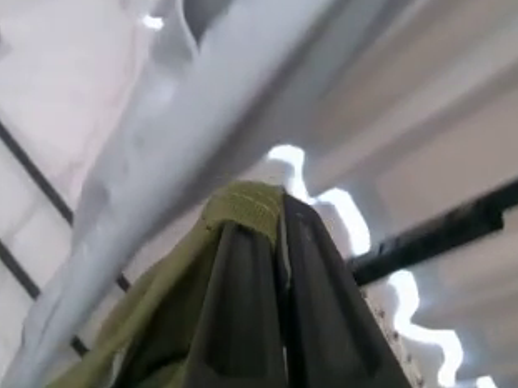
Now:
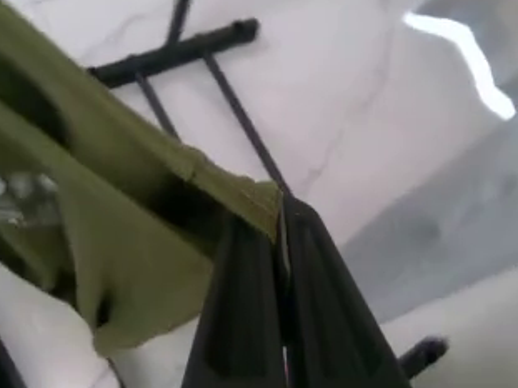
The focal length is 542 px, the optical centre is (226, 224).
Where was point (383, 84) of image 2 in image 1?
[131, 79]
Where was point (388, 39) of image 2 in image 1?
[132, 38]
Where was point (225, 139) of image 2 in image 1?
out of view
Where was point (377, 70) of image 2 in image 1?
[123, 67]
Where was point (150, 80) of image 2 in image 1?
out of view
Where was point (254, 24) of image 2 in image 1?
out of view
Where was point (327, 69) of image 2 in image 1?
[74, 67]
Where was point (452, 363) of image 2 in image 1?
hidden
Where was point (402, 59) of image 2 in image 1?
[146, 55]
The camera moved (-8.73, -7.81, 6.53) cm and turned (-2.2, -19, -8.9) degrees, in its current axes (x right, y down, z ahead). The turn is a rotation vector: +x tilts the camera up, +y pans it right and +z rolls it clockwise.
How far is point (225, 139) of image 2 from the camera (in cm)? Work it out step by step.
Match in image 1: out of view, so can't triangulate
Depth by eye ≈ 101.4 cm
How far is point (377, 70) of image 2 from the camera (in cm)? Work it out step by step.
Match in image 1: (123, 67)
Lens distortion: small
Corrected for the turn = (123, 67) rotated by (2.2, 19, 8.9) degrees = (331, 44)
Shift in x = 331 - 377 = -46 px
Pixels from centre = 331 - 226 = 105 px
Depth = (focal length × move right - pixels from centre × move ahead) / shift = (542 × (-8.73) - 105 × 6.53) / (-46) = (-4731.66 - 685.65) / (-46) = -5417.31 / (-46) = 117.8 cm
